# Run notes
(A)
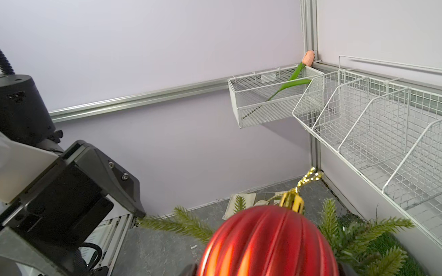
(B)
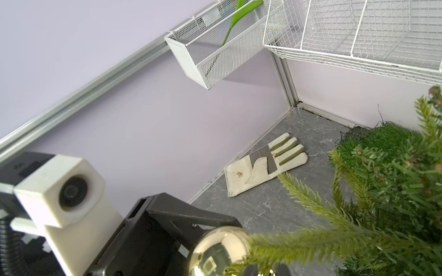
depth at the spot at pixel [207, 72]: 20.8 inches
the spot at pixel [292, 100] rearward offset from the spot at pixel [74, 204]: 25.8 inches
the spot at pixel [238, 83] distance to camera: 28.6 inches
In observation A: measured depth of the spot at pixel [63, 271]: 8.0 inches
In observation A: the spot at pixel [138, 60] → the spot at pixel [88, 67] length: 5.1 inches
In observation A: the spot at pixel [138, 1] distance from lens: 26.7 inches
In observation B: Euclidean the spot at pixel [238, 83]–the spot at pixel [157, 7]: 10.9 inches
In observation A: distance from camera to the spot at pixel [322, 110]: 25.2 inches
